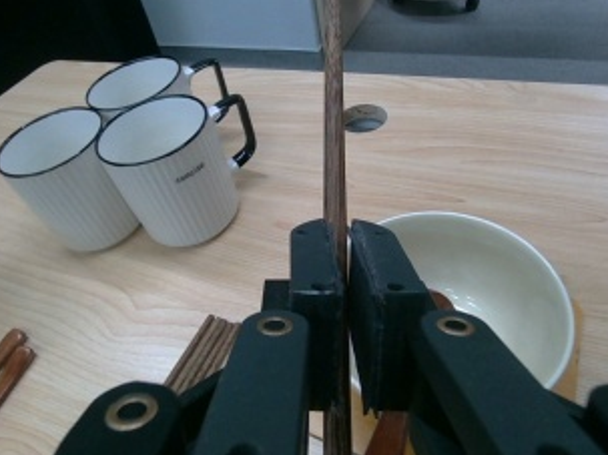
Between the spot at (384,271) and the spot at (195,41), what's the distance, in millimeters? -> 1972 mm
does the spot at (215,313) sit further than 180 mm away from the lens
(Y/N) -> Y
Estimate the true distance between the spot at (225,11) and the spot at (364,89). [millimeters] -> 1421 mm
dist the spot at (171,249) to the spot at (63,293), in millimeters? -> 94 mm
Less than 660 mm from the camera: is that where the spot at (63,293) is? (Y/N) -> Y
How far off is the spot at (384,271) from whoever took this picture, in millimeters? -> 84 mm
